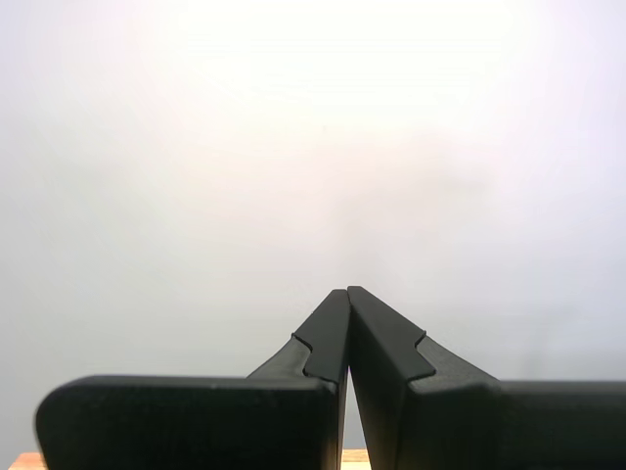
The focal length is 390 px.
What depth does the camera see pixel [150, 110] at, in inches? 33.0 in.
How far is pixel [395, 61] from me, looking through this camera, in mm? 828 mm.
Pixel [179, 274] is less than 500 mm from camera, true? No.
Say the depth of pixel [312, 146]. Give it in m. 0.862 m.
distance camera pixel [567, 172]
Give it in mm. 896 mm.
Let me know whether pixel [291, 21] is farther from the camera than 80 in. No.
